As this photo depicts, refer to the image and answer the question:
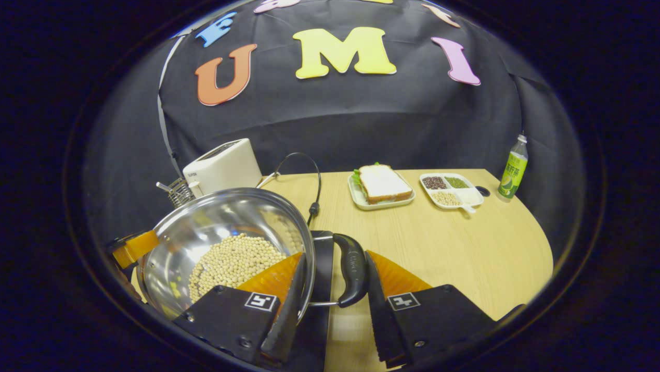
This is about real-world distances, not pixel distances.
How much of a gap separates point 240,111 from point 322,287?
667 mm

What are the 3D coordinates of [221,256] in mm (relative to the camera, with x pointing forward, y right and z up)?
(179, -152, -110)

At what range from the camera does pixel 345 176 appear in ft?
1.59

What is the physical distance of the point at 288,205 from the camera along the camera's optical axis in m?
0.18

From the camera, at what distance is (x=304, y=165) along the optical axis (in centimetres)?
63.7

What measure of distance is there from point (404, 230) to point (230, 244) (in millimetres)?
299

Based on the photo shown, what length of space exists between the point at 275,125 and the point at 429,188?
1.813ft

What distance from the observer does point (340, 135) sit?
1.880 feet

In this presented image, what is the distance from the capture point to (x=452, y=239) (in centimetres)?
23.6

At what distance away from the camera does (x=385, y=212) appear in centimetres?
33.7

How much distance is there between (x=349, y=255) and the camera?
4.71 inches

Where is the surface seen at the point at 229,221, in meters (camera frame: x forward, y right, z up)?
(0.223, -0.158, -0.061)

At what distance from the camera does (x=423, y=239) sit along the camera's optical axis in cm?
25.6

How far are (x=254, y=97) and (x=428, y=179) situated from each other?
662 mm

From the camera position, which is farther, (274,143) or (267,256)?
(274,143)

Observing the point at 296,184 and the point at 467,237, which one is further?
the point at 296,184

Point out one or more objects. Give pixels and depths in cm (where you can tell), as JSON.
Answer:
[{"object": "green bottle", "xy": [512, 167]}, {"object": "pot", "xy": [216, 222], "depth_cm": 21.8}, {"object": "black cable", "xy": [314, 208]}, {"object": "compartment dish", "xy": [450, 188], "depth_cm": 34.9}, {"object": "sandwich plate", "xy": [382, 186], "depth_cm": 36.3}, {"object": "black induction cooktop", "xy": [323, 248]}]

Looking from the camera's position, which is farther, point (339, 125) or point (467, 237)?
point (339, 125)
